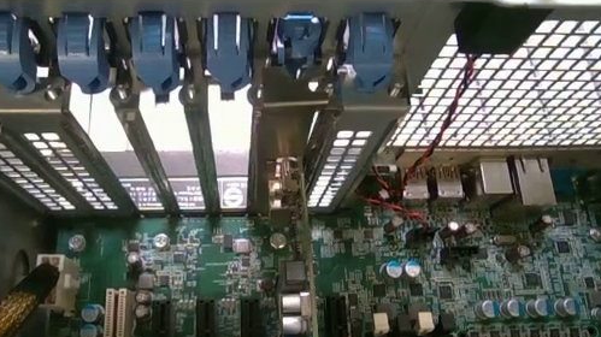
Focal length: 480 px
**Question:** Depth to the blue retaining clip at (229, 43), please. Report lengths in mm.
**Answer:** About 129 millimetres from the camera.

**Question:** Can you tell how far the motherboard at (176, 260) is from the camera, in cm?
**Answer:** 23.6 centimetres, roughly.

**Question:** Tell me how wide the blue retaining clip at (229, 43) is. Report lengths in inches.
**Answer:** Something like 0.5 inches.

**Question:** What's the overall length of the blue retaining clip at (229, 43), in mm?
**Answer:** I'd say 24 millimetres.

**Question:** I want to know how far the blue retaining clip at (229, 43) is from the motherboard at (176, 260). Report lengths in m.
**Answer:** They're about 0.133 metres apart.

